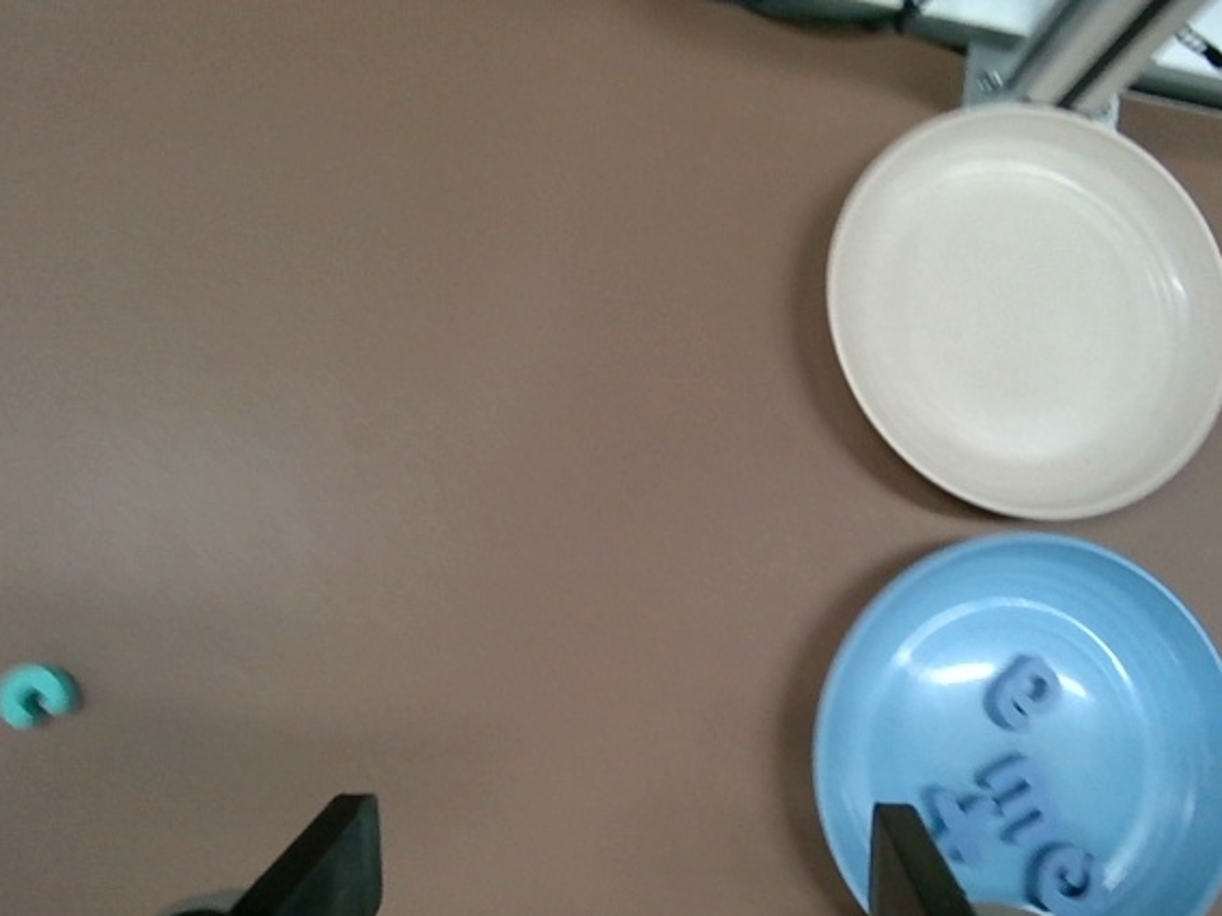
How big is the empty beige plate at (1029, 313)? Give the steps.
Physical size ≈ 20.2 cm
Edges: (912, 132), (1151, 491)
Size in pixels = √((1151 - 912)² + (491 - 132)²) = 431 px
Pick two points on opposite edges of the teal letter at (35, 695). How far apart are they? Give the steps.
Physical size ≈ 2.6 cm
Edges: (23, 664), (45, 720)
Size in pixels = √((45 - 23)² + (720 - 664)²) = 60 px
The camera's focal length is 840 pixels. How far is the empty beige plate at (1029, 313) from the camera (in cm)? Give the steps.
Depth = focal length × physical size / size in pixels = 840 × 20.2 / 431 = 39.4 cm
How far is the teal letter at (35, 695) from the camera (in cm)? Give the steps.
Depth = focal length × physical size / size in pixels = 840 × 2.6 / 60 = 36.4 cm
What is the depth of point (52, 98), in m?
0.37
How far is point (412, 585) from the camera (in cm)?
36.6
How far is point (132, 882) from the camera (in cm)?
34.2
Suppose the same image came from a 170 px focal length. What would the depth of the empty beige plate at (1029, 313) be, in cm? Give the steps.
Depth = focal length × physical size / size in pixels = 170 × 20.2 / 431 = 8.0 cm
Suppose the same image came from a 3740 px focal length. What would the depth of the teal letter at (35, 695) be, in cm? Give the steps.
Depth = focal length × physical size / size in pixels = 3740 × 2.6 / 60 = 162.1 cm
